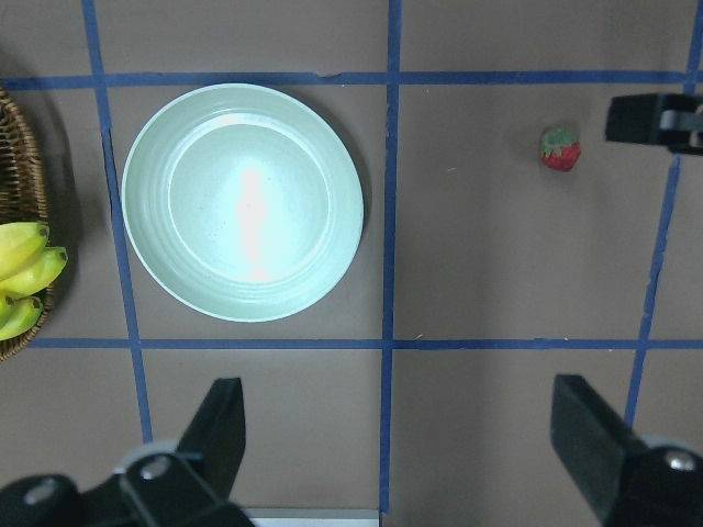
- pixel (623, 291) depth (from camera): 0.47 m
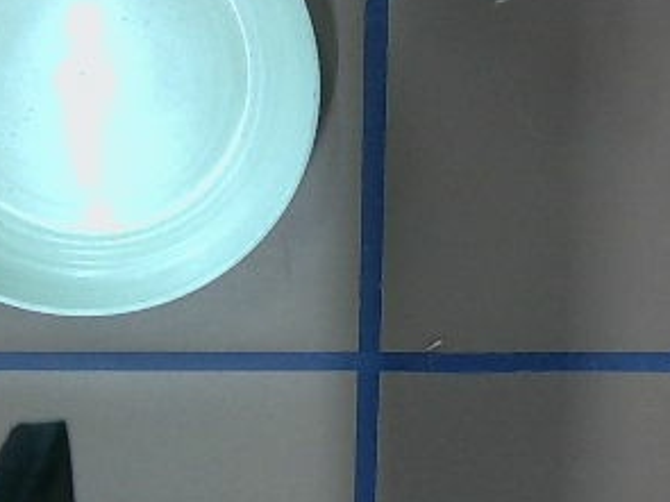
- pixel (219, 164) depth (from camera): 0.44 m
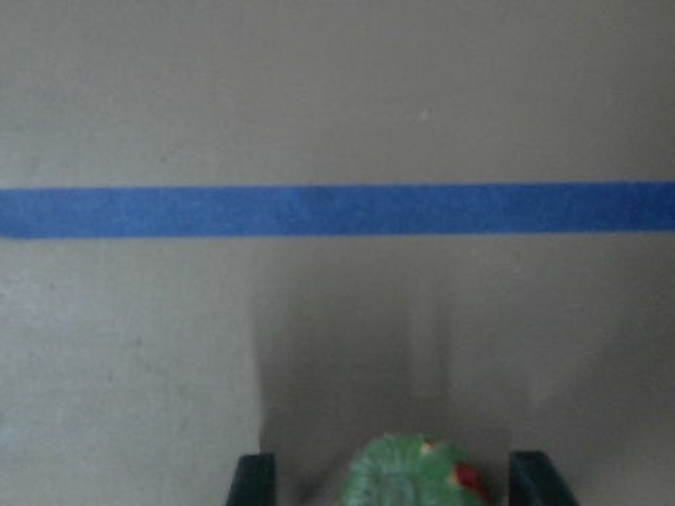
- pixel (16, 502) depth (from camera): 0.16 m
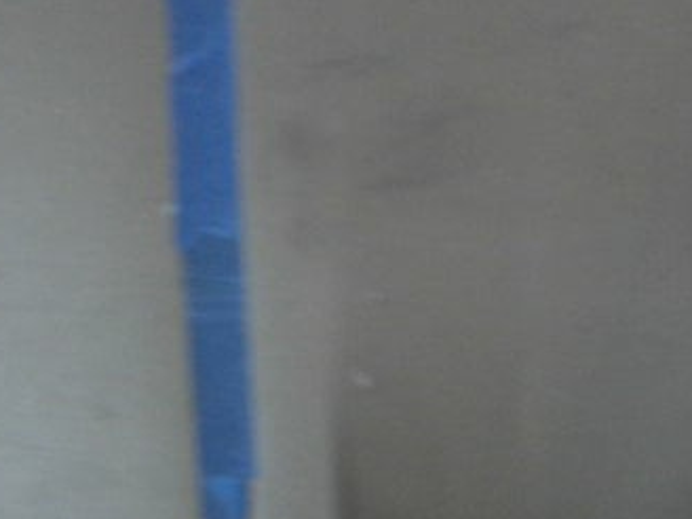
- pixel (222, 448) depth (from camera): 0.16 m
